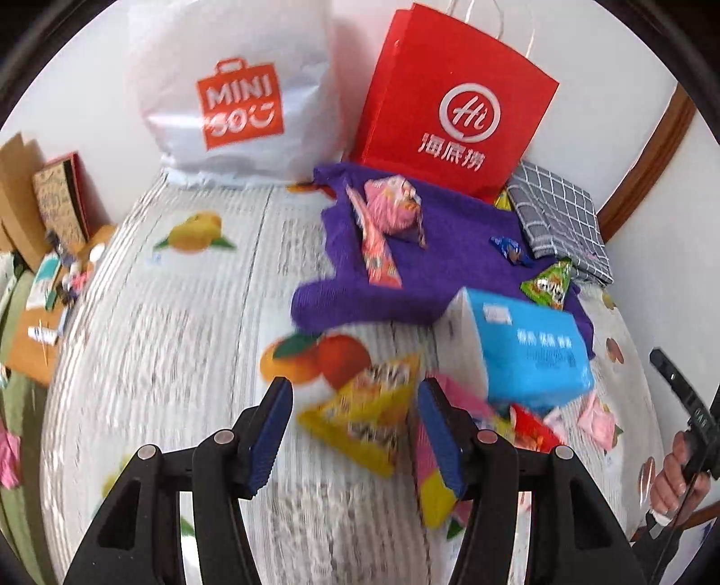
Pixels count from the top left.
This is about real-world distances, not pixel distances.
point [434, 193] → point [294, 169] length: 18.6 cm
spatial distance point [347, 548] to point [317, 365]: 13.1 cm
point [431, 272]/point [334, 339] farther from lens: point [431, 272]
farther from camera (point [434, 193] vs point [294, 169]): point [434, 193]
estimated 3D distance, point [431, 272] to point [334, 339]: 13.3 cm
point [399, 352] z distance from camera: 22.1 cm
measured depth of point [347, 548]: 12.5 cm
